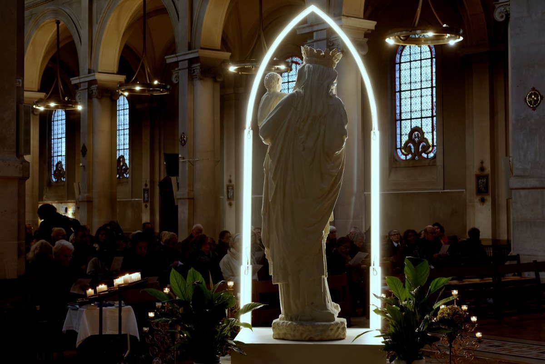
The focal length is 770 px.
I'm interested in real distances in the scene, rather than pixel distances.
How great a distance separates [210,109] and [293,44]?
5581 mm

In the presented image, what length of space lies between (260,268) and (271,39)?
1405cm

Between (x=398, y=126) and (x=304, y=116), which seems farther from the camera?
(x=398, y=126)

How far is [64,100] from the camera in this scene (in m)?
20.2

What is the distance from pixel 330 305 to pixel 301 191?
976mm

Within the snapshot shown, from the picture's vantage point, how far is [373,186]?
649cm

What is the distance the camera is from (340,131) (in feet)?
20.4

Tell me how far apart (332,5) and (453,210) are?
705 centimetres

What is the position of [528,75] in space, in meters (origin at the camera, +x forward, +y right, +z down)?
(11.78, 3.91, -1.62)

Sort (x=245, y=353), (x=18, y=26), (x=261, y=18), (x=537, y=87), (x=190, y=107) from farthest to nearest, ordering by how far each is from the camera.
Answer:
1. (x=190, y=107)
2. (x=261, y=18)
3. (x=537, y=87)
4. (x=18, y=26)
5. (x=245, y=353)

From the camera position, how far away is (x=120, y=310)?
6012 mm

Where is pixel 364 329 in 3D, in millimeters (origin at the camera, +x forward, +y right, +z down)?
(6625, 793, 1266)

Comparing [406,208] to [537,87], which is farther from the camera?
[406,208]

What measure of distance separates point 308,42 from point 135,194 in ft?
49.1

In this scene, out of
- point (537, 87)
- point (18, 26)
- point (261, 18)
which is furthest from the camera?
point (261, 18)

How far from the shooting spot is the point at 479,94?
735 inches

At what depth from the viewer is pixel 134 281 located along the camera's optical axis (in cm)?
639

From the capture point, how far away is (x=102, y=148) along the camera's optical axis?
21.7 meters

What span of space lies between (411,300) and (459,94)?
1437 centimetres

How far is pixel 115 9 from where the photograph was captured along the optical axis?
20.8 m

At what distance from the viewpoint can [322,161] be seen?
6246mm

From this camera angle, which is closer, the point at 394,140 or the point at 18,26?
the point at 18,26

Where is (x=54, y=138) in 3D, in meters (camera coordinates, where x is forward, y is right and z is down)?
(32.81, -9.27, -1.85)
